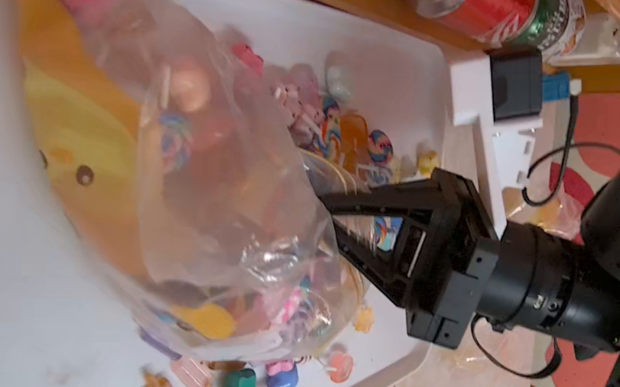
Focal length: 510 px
**Question:** Can you tell how far the surface at (328,208) is from the camera in millimeters? Reply in plain English.
**Answer:** The image puts the surface at (328,208) at a depth of 297 millimeters.

**Question:** The surface at (413,251) to the surface at (5,184), how far in millimeters? Reply in plain English.
**Answer:** As the crow flies, the surface at (413,251) to the surface at (5,184) is 193 millimeters.

**Question:** How far apart are the surface at (328,208) and the surface at (549,255) in real space, point to point in millimeters? Reply in plain English.
**Answer:** The straight-line distance between the surface at (328,208) and the surface at (549,255) is 125 millimeters.

**Question:** Is the surface at (305,156) less than 400 millimeters away from where the picture was taken? Write 1 for yes and 0 for no.
**Answer:** 1

